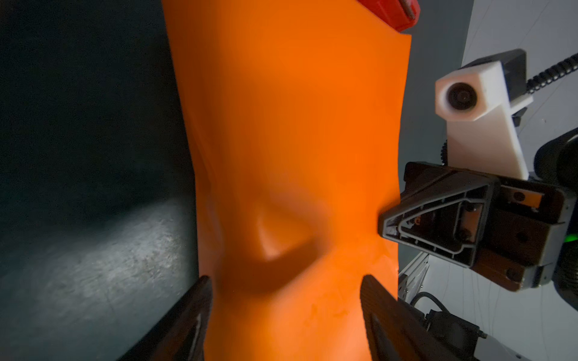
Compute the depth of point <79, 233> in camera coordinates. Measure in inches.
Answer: 3.9 in.
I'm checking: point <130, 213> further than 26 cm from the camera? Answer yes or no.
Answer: No.
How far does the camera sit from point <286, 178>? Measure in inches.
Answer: 3.4 in.
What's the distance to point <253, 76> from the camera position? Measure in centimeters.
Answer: 7.1 cm.
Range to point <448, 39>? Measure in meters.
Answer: 0.392 m.
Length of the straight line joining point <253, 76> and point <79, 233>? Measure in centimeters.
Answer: 11.3 cm.
